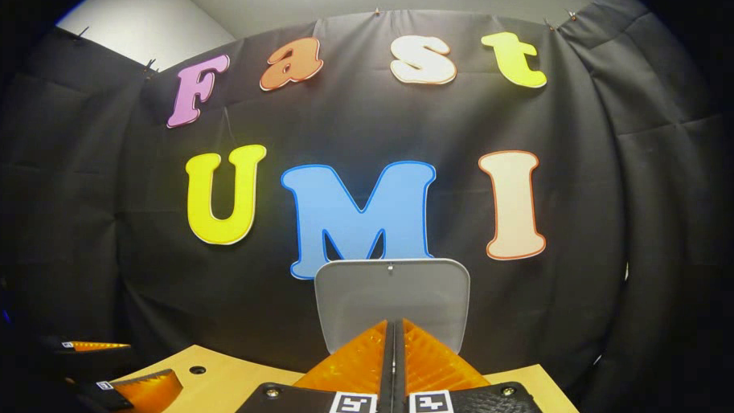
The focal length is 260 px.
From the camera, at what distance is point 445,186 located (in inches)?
20.94

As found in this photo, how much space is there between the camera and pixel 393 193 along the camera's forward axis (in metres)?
0.54

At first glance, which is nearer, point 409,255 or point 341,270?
point 341,270

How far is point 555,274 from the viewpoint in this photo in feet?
1.60

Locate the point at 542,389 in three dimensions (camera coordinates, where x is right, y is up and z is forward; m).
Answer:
(0.426, -0.530, 0.371)

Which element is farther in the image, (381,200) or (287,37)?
(287,37)

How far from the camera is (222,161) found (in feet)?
1.98

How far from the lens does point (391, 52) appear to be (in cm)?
57.8

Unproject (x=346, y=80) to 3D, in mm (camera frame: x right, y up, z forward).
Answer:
(-61, 360, 581)

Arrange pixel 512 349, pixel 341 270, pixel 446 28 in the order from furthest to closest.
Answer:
1. pixel 446 28
2. pixel 512 349
3. pixel 341 270

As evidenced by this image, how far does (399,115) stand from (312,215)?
322mm

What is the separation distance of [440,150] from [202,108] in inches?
28.28

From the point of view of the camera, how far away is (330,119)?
0.57 metres

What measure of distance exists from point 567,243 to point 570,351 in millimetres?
390

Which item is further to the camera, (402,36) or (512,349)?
(402,36)

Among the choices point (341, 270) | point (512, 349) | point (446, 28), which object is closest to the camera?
point (341, 270)

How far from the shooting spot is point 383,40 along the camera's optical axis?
0.58 m

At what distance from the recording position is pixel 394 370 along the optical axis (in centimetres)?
8.2

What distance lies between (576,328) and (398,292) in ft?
2.07

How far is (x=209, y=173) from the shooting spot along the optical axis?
23.79 inches

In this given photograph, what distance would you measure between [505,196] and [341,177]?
0.37 meters

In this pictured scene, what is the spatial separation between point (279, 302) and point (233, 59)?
848 mm

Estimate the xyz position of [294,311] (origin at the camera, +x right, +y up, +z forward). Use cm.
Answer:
(-17.8, -27.8, 54.9)
